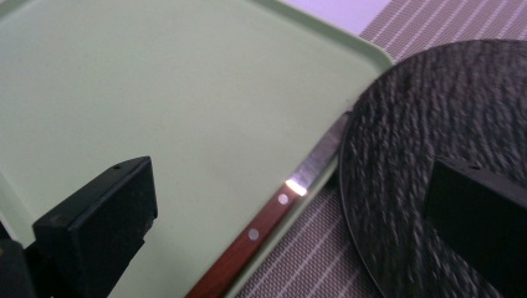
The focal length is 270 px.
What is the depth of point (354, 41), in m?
0.213
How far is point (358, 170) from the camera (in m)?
0.159
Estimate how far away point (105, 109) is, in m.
0.224
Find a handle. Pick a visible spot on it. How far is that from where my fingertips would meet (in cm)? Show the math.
Where the fingertips would meet: at (284, 164), depth ≈ 11.2 cm
Handle: at (213, 286), depth ≈ 15.5 cm
Ahead = object depth − fingertip depth = 15.5 − 11.2 = 4.3 cm
Right of the fingertips ≈ -3.7 cm
Down from the fingertips ≈ 7.3 cm
Straight-line distance = √(ahead² + right² + down²) = √(4.3² + (-3.7)² + 7.3²) = 9.2 cm
